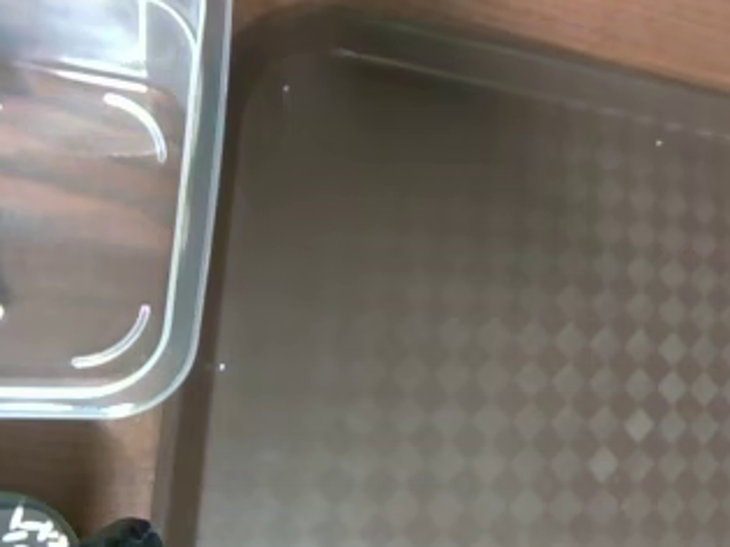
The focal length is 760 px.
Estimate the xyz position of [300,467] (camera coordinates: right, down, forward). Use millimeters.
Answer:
(-23, 72, 290)

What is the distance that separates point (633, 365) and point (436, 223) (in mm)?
110

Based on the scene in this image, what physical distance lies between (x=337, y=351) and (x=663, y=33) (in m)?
0.23

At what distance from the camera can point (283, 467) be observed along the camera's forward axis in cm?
28.9

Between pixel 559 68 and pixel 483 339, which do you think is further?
pixel 559 68

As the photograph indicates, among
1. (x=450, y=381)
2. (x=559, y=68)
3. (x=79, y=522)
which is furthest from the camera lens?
(x=559, y=68)

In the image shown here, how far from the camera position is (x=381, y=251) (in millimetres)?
312

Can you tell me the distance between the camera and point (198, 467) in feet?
0.93

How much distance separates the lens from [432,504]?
29.7 cm

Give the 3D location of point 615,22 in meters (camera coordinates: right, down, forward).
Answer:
(0.123, -0.125, 0.357)

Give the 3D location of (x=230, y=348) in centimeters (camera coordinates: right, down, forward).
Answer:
(-4.8, 2.8, 29.3)

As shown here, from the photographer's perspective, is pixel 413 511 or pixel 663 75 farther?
pixel 663 75

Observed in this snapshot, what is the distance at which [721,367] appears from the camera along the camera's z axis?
1.093 ft

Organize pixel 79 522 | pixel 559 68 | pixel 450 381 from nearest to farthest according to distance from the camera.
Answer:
pixel 79 522 < pixel 450 381 < pixel 559 68

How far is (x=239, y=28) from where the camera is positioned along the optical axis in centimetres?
31.9

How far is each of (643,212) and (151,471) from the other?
0.23 metres

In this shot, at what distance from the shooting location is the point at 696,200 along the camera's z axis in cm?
34.7

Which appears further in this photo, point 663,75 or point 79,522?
point 663,75

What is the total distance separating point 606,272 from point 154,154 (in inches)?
7.57

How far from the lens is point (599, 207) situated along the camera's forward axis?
1.098ft

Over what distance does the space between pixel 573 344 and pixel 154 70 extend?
0.20 meters

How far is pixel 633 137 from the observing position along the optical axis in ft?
1.13

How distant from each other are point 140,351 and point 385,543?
115 millimetres
